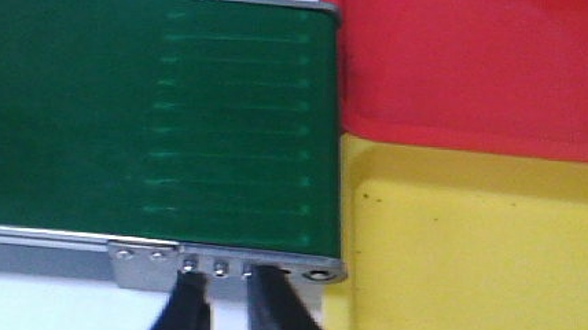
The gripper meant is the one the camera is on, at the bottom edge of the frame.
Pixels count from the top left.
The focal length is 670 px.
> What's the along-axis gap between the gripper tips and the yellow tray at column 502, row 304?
22.4 centimeters
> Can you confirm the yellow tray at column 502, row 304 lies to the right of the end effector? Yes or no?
yes
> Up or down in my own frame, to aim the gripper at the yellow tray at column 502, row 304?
down
